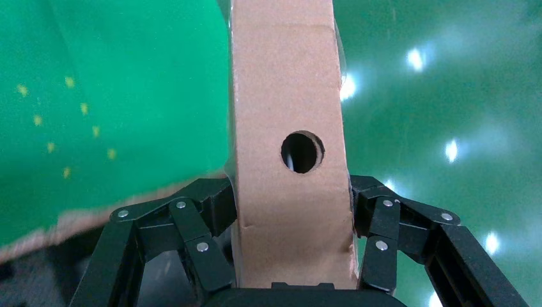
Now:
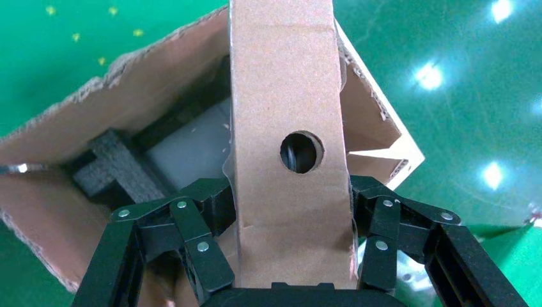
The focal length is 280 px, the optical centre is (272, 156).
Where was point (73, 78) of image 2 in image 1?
[46, 179]
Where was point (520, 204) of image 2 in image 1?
out of view
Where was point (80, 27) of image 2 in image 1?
[73, 136]
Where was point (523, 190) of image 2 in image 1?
out of view
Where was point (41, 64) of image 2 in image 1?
[21, 160]
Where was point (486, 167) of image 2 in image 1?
out of view
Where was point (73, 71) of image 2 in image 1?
[49, 173]
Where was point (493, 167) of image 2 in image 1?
out of view
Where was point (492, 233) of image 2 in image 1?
out of view
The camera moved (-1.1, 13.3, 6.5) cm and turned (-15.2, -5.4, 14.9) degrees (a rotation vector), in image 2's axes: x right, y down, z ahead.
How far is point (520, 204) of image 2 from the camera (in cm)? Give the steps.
In image 1: out of view, so can't triangulate
Estimated depth ≈ 70.5 cm
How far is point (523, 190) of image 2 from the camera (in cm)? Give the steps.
In image 1: out of view, so can't triangulate
Estimated depth ≈ 70.6 cm
